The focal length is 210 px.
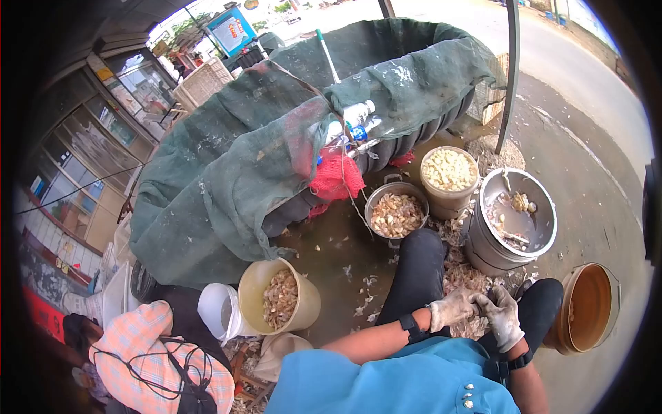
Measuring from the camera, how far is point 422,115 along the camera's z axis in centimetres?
60.2

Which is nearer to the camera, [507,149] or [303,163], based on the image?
[303,163]

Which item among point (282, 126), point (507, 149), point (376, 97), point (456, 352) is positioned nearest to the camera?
point (456, 352)

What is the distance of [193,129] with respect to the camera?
118.8 cm

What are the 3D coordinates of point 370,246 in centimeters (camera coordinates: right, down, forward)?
(15.8, 17.3, 101.6)

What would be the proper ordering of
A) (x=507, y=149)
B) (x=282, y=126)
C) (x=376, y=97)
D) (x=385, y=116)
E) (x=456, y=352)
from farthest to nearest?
(x=507, y=149) > (x=385, y=116) > (x=376, y=97) > (x=282, y=126) > (x=456, y=352)

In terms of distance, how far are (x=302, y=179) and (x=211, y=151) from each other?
1213 millimetres

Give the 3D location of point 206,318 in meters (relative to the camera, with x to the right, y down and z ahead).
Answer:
(-0.628, 0.508, 0.768)

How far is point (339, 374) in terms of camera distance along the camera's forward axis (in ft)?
0.719

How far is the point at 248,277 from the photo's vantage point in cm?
84.7

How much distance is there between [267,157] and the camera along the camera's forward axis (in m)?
0.528

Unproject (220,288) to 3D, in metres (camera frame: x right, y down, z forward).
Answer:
(-0.635, 0.416, 0.958)

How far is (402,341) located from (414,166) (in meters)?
1.015

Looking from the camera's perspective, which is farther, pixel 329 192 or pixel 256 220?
pixel 329 192

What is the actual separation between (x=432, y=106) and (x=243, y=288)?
3.405 ft

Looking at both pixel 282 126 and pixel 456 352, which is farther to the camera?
pixel 282 126

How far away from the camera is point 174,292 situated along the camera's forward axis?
0.679 meters

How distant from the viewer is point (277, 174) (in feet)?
1.853

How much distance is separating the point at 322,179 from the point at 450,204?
1.864ft

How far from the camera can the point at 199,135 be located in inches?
48.98

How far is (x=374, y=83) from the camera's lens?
1.698ft

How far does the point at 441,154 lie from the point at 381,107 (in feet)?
1.376

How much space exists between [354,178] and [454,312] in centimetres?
42.1
